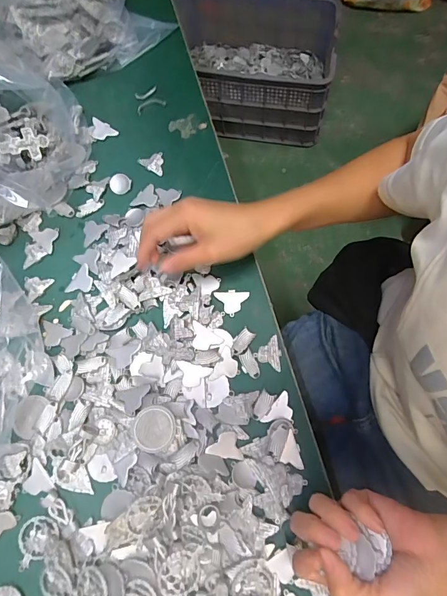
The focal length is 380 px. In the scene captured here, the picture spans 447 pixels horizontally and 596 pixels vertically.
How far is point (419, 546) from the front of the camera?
279 millimetres

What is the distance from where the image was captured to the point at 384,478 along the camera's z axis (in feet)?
1.427

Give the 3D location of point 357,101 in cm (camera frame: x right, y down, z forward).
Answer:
(51.0, -74.9, 133.6)

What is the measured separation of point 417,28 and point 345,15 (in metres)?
0.307

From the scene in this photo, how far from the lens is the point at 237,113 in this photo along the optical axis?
1199 mm

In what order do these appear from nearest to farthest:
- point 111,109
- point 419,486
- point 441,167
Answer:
point 441,167
point 419,486
point 111,109

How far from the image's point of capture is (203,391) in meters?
0.380

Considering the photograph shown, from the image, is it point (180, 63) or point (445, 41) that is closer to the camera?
point (180, 63)

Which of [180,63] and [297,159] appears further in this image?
[297,159]

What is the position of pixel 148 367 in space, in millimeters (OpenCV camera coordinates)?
(-72, 67, 393)

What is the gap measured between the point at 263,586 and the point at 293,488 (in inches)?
3.10

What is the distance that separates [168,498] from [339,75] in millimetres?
1512

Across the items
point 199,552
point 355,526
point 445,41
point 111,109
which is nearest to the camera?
point 355,526

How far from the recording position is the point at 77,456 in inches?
14.78

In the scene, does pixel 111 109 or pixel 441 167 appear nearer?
pixel 441 167

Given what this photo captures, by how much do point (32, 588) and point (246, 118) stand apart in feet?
4.028

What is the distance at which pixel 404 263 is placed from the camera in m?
0.548

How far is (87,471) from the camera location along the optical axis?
37.9 cm

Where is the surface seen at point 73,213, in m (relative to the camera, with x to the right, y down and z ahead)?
(-0.169, -0.100, 0.450)

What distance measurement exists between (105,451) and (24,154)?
1.088 ft

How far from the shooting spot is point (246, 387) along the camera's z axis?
383 mm

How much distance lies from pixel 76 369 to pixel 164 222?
0.176m

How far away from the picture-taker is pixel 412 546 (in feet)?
0.918
